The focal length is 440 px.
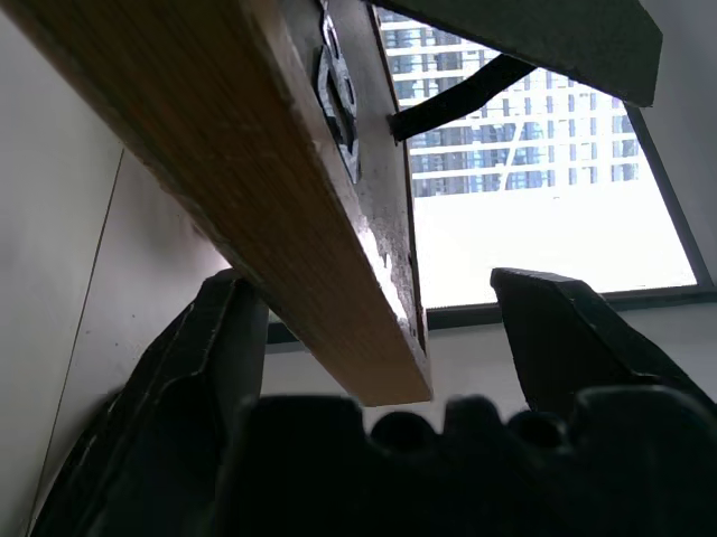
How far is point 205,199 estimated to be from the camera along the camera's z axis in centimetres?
6.4

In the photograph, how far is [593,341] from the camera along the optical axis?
6.8 cm

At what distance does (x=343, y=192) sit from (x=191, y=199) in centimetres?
2.3

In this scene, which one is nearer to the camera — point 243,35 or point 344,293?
point 243,35

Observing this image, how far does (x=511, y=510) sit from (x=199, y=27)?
0.069 meters

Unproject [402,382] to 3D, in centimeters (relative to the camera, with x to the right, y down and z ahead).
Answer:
(1.3, 3.0, 11.7)

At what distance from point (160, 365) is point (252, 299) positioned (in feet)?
0.077

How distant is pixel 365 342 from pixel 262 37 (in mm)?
64

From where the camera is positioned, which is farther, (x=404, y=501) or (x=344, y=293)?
(x=344, y=293)

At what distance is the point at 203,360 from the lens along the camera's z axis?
6.3 cm

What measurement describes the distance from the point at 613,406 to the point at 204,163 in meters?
0.068

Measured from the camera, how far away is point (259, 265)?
2.81 inches

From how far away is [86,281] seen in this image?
269 millimetres

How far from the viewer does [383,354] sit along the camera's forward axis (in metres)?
0.104

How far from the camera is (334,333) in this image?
93 millimetres

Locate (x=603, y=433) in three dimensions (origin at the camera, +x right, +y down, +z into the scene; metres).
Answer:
(0.034, 0.022, 0.059)

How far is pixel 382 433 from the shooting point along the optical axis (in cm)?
6.1

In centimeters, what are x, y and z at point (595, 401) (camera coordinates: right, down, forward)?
(3.5, 1.9, 6.3)

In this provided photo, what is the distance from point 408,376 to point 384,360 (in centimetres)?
1.2

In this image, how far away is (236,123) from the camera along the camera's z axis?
6.0 cm

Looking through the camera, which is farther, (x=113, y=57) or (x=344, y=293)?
(x=344, y=293)
